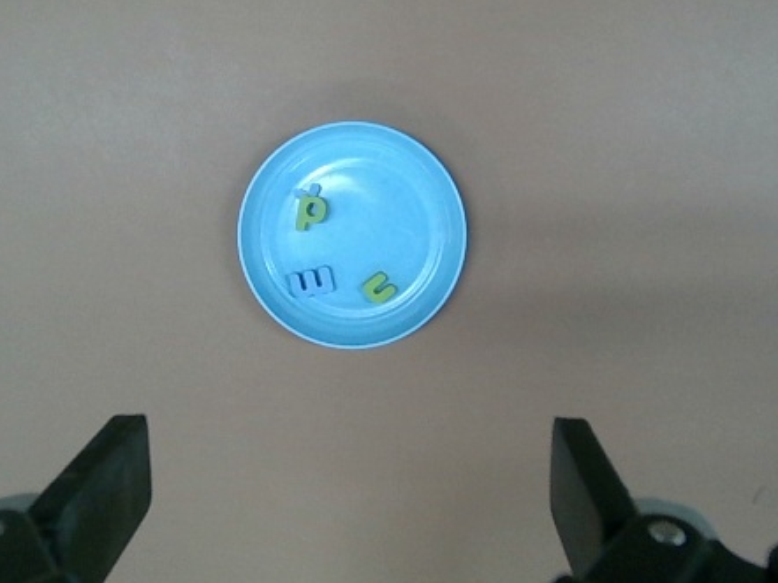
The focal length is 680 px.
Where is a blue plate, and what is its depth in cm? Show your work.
Pixel: (354, 215)
Endpoints: (238, 235), (465, 235)
Size in pixels = 465 - 238 = 227 px
True size ~ 20.0 cm
Distance = focal length * true size / size in pixels = 680 * 20.0 / 227 = 59.9 cm
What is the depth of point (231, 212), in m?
0.62
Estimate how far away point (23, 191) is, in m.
0.61
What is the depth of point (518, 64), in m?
0.62
